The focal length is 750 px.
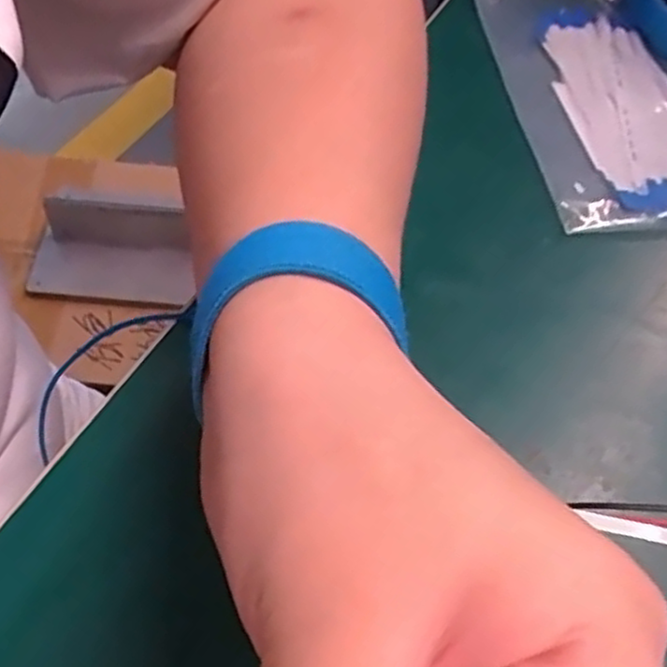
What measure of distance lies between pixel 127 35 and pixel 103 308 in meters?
0.492

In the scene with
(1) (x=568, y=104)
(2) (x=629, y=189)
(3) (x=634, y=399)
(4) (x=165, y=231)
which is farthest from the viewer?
(4) (x=165, y=231)

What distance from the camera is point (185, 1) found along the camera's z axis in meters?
0.250

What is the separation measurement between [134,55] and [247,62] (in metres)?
0.066

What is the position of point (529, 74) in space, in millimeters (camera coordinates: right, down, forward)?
(83, -109, 341)

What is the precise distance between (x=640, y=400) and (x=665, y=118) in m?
0.142

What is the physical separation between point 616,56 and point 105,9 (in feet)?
0.733

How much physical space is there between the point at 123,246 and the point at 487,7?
1.552 feet

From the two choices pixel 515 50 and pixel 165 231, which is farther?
pixel 165 231

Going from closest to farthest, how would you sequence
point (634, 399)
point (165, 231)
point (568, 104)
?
1. point (634, 399)
2. point (568, 104)
3. point (165, 231)

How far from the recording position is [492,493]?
0.119 m

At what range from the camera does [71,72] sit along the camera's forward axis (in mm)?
273

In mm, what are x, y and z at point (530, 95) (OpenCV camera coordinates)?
(79, -96, 325)

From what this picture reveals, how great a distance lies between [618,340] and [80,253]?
603 millimetres

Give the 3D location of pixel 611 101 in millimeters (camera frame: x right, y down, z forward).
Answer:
(112, -93, 327)

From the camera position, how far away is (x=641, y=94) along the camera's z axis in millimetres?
332

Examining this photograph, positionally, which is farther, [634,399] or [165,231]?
[165,231]

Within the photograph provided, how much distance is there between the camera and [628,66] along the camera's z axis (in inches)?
13.54

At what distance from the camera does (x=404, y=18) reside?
0.265 metres

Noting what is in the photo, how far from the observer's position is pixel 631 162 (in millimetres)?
300

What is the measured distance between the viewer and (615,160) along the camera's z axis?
302 mm

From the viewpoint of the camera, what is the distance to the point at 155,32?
26.0 centimetres
